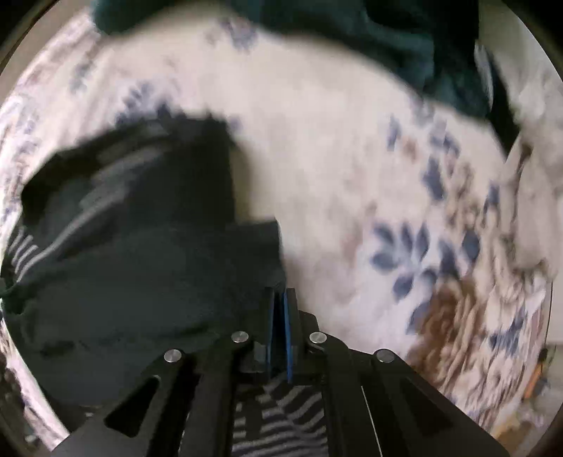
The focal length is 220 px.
For this image, determine the depth of pixel (243, 75). I need it in centimeters. Return JSON. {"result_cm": 18.3}
Does the gap between the lens and pixel (269, 299) exceed 20 cm? Return JSON. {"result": false}
30 cm: is pixel (242, 102) farther than that from the camera? Return JSON. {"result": false}
depth of pixel (341, 120)
I need it in centimeters. Return JSON. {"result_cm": 18.4}
does pixel (451, 336) exceed 30 cm in distance from the camera
Return JSON. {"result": false}
So how far away from us is pixel (178, 71) in this picture? I need it in centimeters. Return JSON. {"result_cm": 18.0}
Find the depth of pixel (379, 181). I need it in centimeters. Return JSON. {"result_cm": 18.1}
